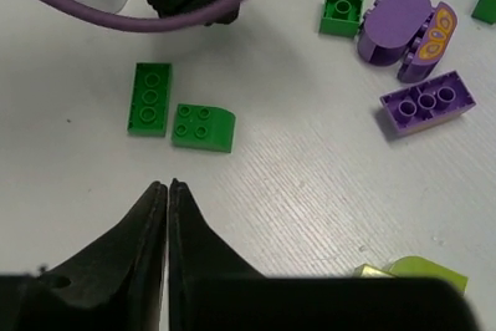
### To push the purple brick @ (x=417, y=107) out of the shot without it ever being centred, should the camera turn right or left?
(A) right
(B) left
B

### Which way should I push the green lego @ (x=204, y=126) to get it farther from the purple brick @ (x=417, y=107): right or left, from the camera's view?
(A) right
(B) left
B

